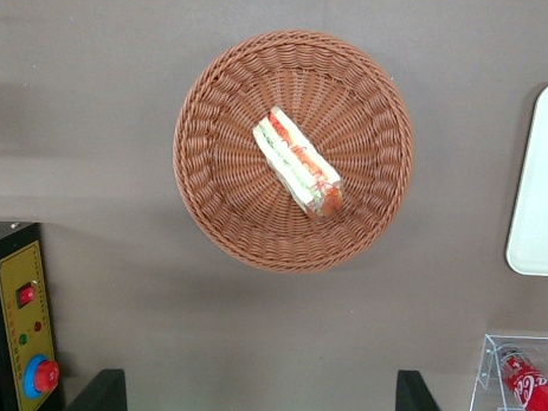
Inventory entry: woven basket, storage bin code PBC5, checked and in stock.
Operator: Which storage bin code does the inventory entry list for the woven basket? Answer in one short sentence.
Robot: The storage bin code is PBC5.
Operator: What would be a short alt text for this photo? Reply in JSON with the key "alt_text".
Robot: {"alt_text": "A sandwich in a woven basket on a grey surface, seen from above"}
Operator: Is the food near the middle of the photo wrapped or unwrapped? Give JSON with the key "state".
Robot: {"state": "wrapped"}
Operator: So how far away from us is the basket located at x=213, y=177 in this picture?
Robot: 24.2 inches.
Operator: What's the distance from my viewpoint to the surface at x=57, y=386?
Robot: 27.6 inches.
Operator: What depth would a depth sensor at the camera report for the surface at x=321, y=130?
Robot: 23.6 inches.
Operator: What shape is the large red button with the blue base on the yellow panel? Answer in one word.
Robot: Round
Operator: Find the depth of the surface at x=60, y=352.
Robot: 27.7 inches.
